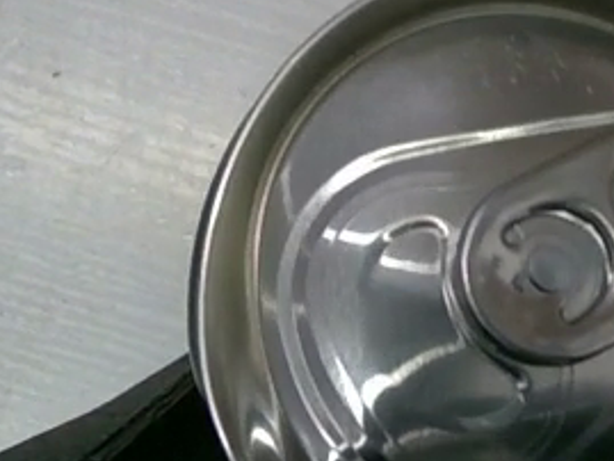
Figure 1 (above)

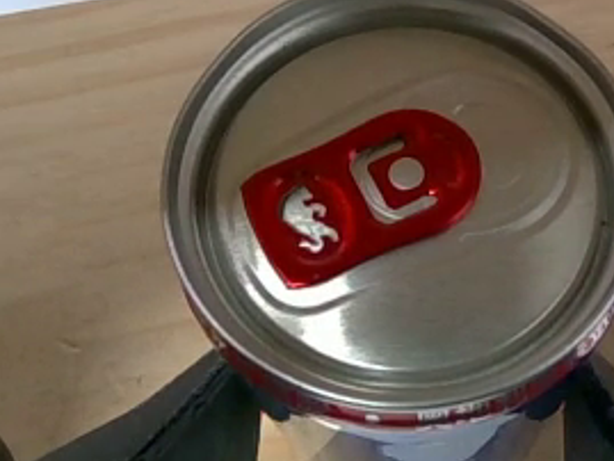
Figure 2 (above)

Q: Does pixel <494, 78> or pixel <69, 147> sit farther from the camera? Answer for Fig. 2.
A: pixel <69, 147>
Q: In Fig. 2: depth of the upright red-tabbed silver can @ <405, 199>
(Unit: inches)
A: about 4.3 inches
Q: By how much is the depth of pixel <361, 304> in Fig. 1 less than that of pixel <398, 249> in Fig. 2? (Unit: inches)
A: 1.1 inches
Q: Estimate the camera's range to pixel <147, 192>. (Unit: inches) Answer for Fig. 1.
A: about 8.6 inches
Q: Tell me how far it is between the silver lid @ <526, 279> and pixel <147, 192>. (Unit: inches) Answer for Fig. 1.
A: about 6.0 inches
